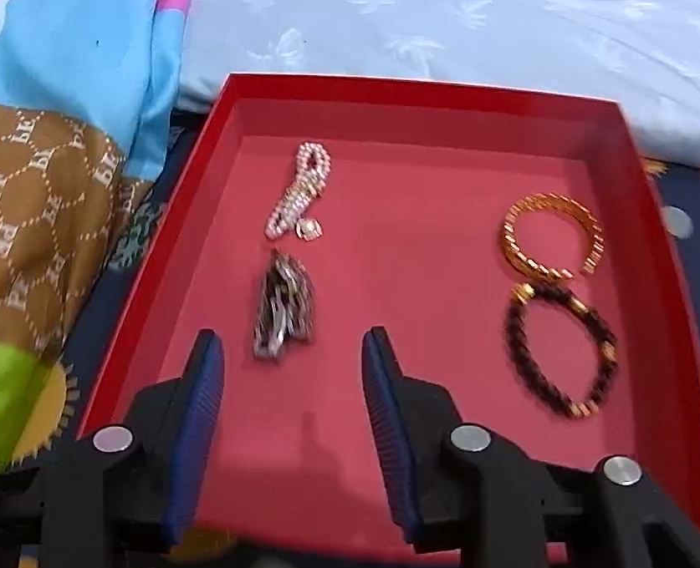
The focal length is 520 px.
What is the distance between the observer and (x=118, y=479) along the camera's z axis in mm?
72

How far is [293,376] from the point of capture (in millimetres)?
232

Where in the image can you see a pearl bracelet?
(304,200)

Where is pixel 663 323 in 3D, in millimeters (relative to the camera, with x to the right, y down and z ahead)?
(147, 23, 209)

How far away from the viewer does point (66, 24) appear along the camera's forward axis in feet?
0.840

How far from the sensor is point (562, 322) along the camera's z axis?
0.245 m

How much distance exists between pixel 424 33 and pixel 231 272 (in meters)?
0.206

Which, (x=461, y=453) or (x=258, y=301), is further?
(x=258, y=301)

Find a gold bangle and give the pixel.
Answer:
[548, 233]

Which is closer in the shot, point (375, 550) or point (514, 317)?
point (375, 550)

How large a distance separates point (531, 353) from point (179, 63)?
266 mm

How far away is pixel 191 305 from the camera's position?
0.251 m

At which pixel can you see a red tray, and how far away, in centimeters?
[425,87], 27.5 centimeters

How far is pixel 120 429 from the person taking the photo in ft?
0.259

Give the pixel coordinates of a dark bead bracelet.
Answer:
[563,346]

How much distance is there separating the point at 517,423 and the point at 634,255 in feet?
0.356

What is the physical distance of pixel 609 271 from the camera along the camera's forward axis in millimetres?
259

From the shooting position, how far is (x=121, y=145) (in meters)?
0.249

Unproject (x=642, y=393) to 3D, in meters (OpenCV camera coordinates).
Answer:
(0.141, 0.057, 0.216)

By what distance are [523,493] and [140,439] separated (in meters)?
0.061

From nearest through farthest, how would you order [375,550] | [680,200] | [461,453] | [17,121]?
[461,453] → [375,550] → [17,121] → [680,200]
